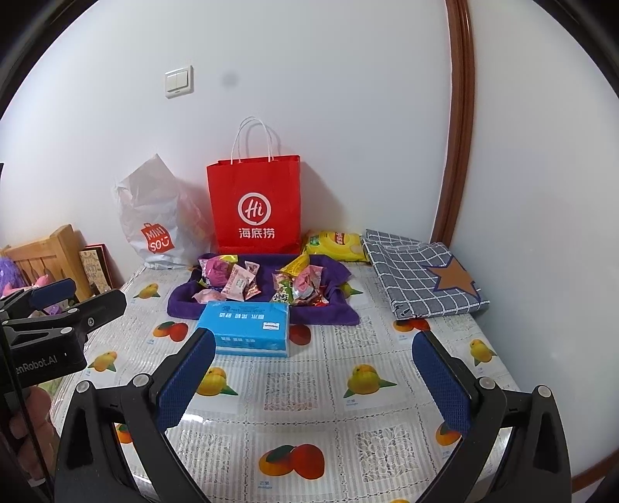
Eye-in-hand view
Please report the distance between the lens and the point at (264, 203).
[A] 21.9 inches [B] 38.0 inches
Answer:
A
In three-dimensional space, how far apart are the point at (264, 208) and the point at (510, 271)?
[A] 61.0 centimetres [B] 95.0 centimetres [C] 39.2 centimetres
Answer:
A
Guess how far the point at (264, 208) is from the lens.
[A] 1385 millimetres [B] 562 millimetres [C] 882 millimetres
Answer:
B
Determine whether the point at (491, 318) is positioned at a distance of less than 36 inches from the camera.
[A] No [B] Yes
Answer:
B
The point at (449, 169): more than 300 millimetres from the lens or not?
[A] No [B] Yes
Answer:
B
